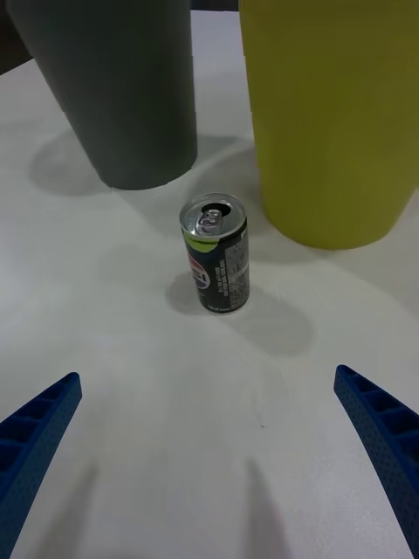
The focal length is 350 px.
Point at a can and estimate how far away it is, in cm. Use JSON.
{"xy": [216, 254], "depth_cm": 26.2}
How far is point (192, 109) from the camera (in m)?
0.445
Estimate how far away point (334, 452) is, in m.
0.240
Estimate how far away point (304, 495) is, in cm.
22.5
